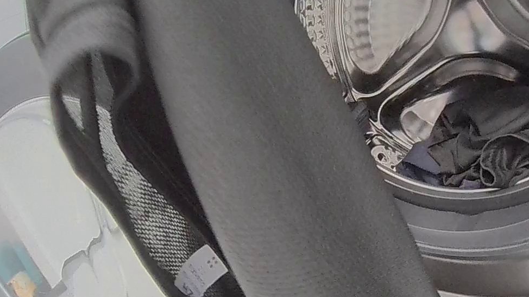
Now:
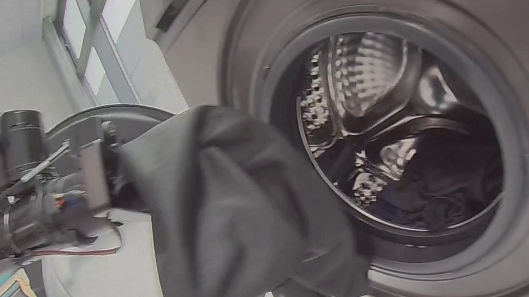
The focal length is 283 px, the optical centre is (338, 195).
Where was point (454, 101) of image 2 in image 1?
[497, 39]
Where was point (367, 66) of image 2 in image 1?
[381, 3]
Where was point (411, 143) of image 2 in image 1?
[441, 99]
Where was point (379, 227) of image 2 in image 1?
[412, 191]
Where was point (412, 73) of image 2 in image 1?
[442, 3]
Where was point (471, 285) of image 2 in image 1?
out of view
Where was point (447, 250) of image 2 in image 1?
out of view
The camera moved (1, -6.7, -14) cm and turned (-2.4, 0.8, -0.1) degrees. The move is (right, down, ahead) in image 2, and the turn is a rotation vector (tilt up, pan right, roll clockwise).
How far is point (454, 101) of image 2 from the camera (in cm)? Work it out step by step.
Match in image 1: (497, 39)
Lens distortion: too large to triangulate
Depth ≈ 46.1 cm
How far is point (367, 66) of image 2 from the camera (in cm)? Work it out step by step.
Match in image 1: (381, 3)
Lens distortion: too large to triangulate
Depth ≈ 53.2 cm
